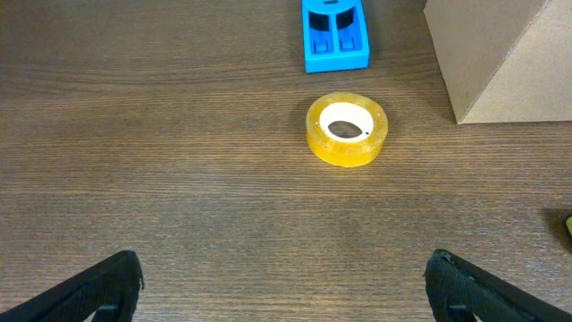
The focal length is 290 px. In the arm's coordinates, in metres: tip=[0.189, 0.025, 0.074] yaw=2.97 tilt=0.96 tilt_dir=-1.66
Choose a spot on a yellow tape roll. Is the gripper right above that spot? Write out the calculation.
Yellow tape roll: pixel (349, 107)
Going straight down, the gripper lands at: (301, 289)
Offset right in the image ≈ 0.038 m
Offset up in the image ≈ 0.120 m
Image right, in the arm's axes = (cos(yaw), sin(yaw)) = (cos(2.97), sin(2.97)) = (-0.985, 0.171)
Image up, in the arm's axes = (-sin(yaw), cos(yaw)) = (-0.171, -0.985)
Move = offset right × image right + offset up × image up = 0.038 × (-0.985, 0.171) + 0.120 × (-0.171, -0.985) = (-0.058, -0.112) m
New position = tip + move = (0.189, 0.025) + (-0.058, -0.112) = (0.131, -0.087) m
Distance to move = √((-0.058)² + (-0.112)²) = 0.126 m
Lined up (within 0.02 m)? 0.126 ≥ 0.02, so no
